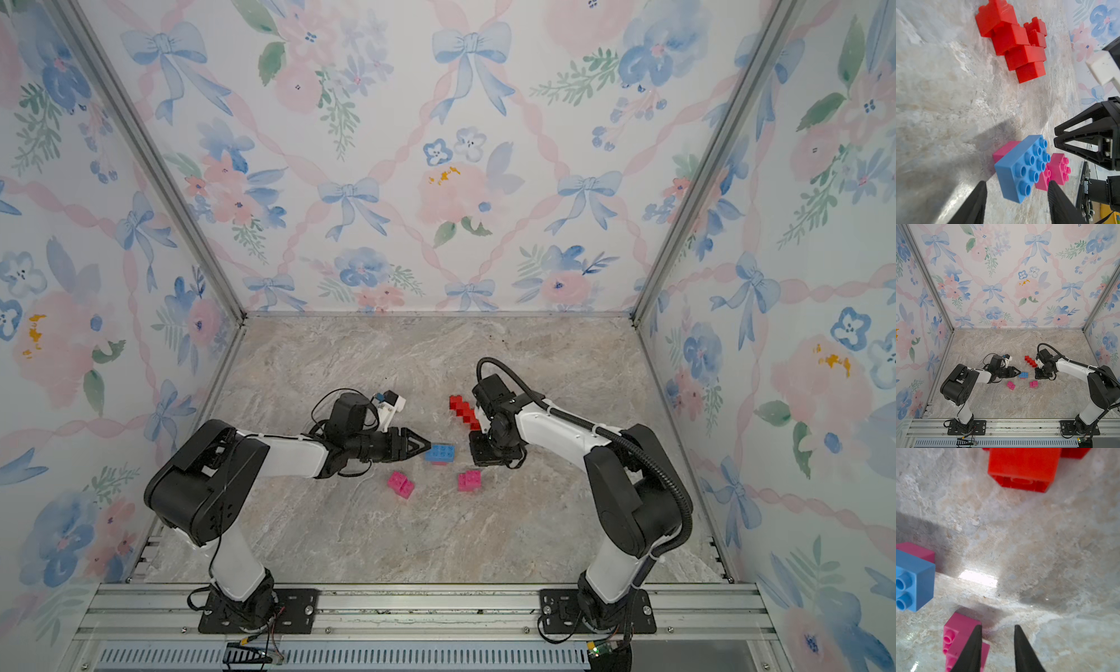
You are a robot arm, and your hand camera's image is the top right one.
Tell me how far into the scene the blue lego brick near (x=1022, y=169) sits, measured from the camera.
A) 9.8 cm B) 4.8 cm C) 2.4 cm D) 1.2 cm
A
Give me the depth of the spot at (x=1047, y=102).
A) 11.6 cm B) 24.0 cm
B
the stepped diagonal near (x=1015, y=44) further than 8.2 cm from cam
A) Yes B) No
A
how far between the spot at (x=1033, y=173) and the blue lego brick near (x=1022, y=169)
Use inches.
0.4 in
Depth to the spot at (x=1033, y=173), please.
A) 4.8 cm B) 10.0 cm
B
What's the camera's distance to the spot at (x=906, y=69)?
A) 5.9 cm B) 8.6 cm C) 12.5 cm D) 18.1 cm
B
